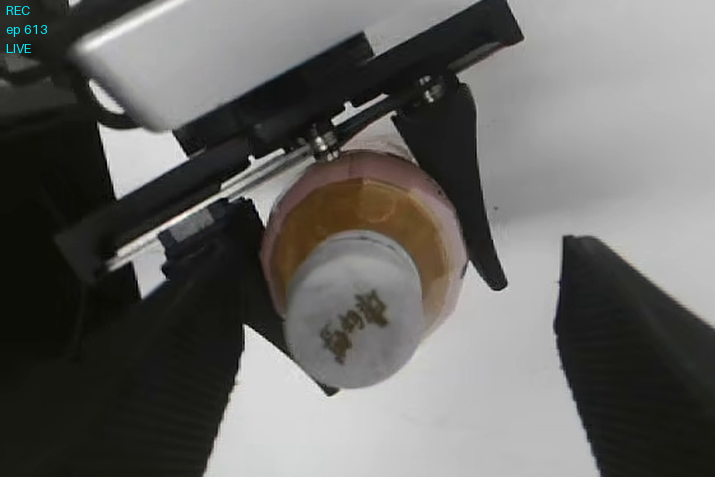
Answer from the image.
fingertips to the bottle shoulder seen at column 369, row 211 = 2in
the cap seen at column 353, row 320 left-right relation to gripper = left
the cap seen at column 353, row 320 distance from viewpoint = 5in
